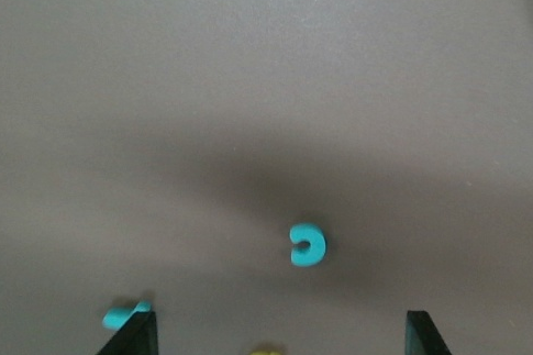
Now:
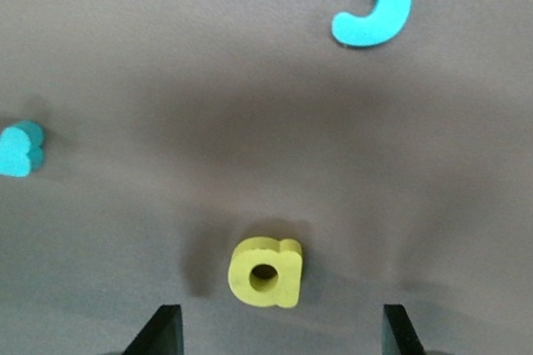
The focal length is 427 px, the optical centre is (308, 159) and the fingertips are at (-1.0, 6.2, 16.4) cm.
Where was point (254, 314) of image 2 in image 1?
out of view
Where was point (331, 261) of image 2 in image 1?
out of view
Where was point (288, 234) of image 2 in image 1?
[274, 349]
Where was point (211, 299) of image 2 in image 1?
out of view
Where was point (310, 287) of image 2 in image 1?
out of view
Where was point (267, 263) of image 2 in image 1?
out of view
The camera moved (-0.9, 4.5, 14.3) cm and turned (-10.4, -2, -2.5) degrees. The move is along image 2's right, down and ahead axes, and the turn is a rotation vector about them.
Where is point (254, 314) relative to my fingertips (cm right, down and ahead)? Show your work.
Match in image 1: out of view, so can't triangulate
Depth by eye ≈ 16.1 cm
Right of the camera = (x − centre x) × depth ÷ focal length = (254 − 308) × 16.1 ÷ 427 = -2.0 cm
Down from the camera = (y − centre y) × depth ÷ focal length = (314 − 159) × 16.1 ÷ 427 = 5.8 cm
From the fingertips = (right, down, depth) − fingertips = (-2.0, 5.8, 16.1) − (-1.0, 6.2, 16.4) = (-1.0, -0.4, -0.3) cm
Would the fingertips close on that exact spot? yes
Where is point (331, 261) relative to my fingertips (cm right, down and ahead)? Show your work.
Match in image 1: out of view, so can't triangulate
Depth by eye ≈ 15.3 cm
Right of the camera = (x − centre x) × depth ÷ focal length = (331 − 308) × 15.3 ÷ 427 = 0.8 cm
Down from the camera = (y − centre y) × depth ÷ focal length = (261 − 159) × 15.3 ÷ 427 = 3.7 cm
From the fingertips = (right, down, depth) − fingertips = (0.8, 3.7, 15.3) − (-1.0, 6.2, 16.4) = (1.8, -2.5, -1.1) cm
Would the fingertips close on that exact spot? no
